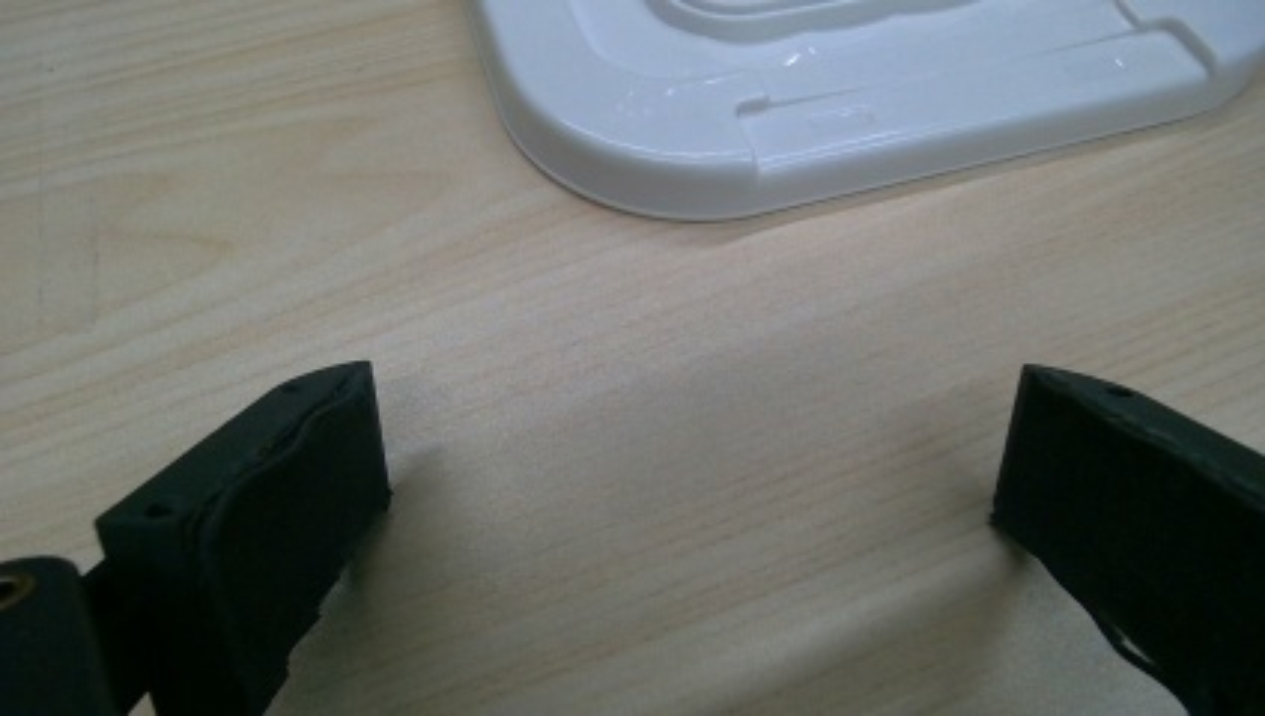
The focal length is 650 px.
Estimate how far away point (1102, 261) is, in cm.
11.7
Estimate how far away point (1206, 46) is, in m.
0.12
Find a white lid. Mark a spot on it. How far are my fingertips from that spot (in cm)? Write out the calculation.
Where the fingertips would meet: at (687, 401), depth ~ 11.4 cm
White lid: at (696, 108), depth ~ 11.7 cm
Ahead = object depth - fingertip depth = 11.7 - 11.4 = 0.3 cm
Right of the fingertips ~ 0.2 cm
Down from the fingertips ~ -5.3 cm
Total distance = sqrt(ahead**2 + right**2 + down**2) = sqrt(0.3**2 + 0.2**2 + (-5.3)**2) = 5.3 cm
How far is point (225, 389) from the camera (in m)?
0.11
